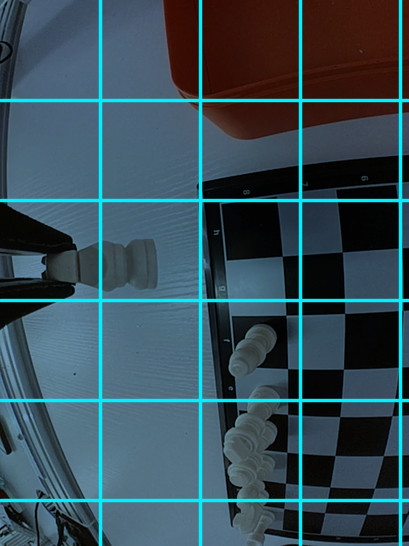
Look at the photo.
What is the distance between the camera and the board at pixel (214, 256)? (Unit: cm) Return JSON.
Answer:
{"answer_cm": 16.5}
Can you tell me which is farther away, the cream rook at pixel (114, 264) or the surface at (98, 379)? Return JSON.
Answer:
{"answer": "surface at (98, 379)"}
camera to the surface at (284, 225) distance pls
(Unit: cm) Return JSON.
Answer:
{"answer_cm": 14.7}
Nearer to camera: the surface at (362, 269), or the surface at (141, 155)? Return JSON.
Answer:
{"answer": "surface at (362, 269)"}
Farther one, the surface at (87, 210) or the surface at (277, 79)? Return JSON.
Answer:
{"answer": "surface at (87, 210)"}
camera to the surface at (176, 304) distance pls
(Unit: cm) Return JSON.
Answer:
{"answer_cm": 19.8}
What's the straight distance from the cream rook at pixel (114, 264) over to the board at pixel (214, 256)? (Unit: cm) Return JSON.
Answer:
{"answer_cm": 8.5}
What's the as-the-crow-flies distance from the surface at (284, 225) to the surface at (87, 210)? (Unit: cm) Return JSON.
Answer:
{"answer_cm": 16.5}
